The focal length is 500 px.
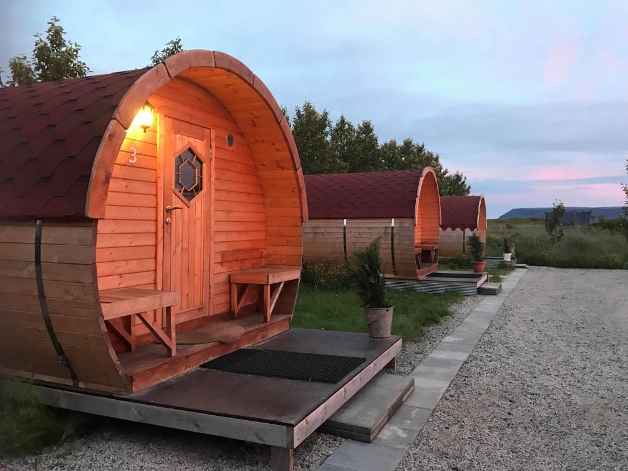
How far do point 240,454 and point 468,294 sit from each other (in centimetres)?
1003

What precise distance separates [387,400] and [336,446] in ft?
3.05

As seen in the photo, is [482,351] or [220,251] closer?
[220,251]

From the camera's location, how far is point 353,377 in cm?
457

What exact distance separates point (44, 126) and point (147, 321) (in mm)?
1823

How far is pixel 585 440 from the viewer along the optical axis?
4.28m

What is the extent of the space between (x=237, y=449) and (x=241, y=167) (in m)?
3.67

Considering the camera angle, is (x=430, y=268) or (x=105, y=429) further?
(x=430, y=268)

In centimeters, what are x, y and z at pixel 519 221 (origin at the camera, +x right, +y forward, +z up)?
(2271, 5531, 159)

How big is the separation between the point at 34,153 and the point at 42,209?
0.63 m

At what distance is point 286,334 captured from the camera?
6.57 meters

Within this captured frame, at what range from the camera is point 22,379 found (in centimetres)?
411

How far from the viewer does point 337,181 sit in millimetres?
14531

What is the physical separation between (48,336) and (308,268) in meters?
9.54

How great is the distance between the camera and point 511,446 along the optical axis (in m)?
4.15

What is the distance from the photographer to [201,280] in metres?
5.80

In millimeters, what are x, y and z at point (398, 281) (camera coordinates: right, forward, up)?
(2243, 13234, -1223)

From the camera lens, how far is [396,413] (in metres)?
4.81

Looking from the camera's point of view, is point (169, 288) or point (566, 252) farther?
point (566, 252)

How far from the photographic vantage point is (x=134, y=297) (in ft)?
13.4

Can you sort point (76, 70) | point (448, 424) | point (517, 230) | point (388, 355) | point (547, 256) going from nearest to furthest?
1. point (448, 424)
2. point (388, 355)
3. point (76, 70)
4. point (547, 256)
5. point (517, 230)

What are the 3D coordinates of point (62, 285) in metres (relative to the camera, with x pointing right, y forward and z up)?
(-1.83, 3.65, -0.36)

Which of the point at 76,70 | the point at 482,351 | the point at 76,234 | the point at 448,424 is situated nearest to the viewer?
the point at 76,234
